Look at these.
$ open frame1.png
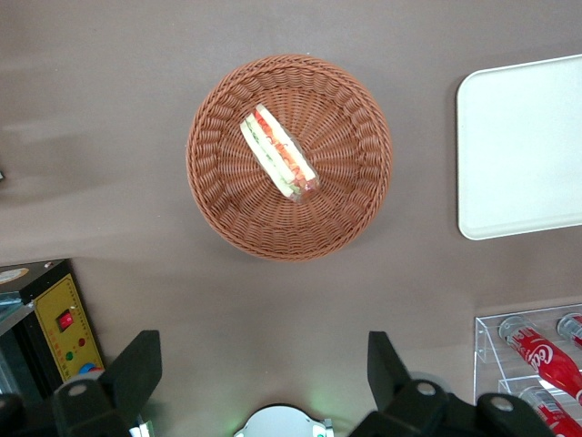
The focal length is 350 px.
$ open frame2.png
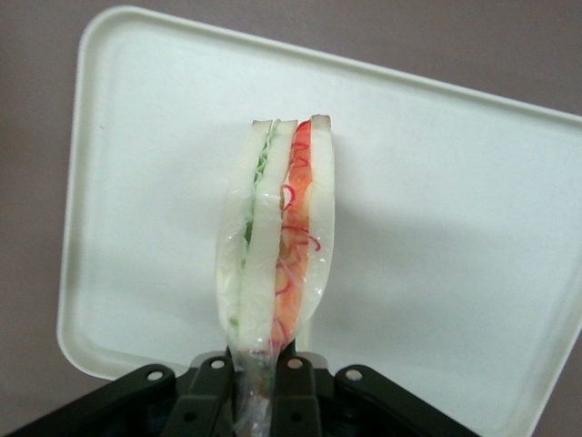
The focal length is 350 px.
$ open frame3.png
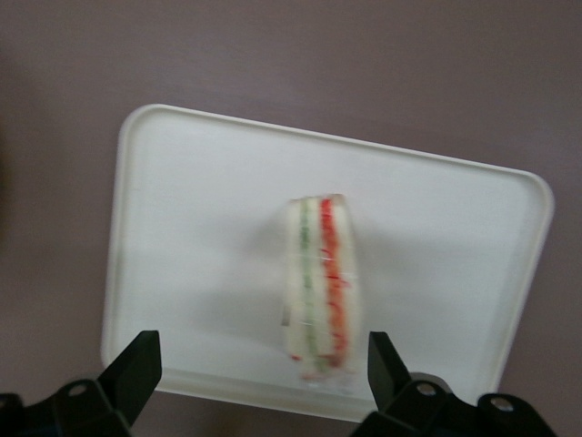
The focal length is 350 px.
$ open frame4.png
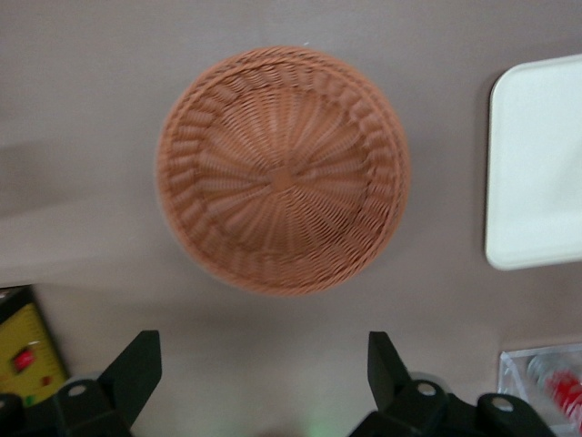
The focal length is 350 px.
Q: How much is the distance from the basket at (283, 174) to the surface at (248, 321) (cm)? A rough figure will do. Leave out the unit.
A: 24
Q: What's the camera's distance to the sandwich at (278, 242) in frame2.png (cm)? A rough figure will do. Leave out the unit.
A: 14
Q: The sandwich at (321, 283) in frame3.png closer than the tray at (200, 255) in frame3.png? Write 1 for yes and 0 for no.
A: 1
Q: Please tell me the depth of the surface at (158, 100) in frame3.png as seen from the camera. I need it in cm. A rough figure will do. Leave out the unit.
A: 30
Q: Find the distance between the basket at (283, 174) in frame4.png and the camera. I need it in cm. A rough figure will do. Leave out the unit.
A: 45
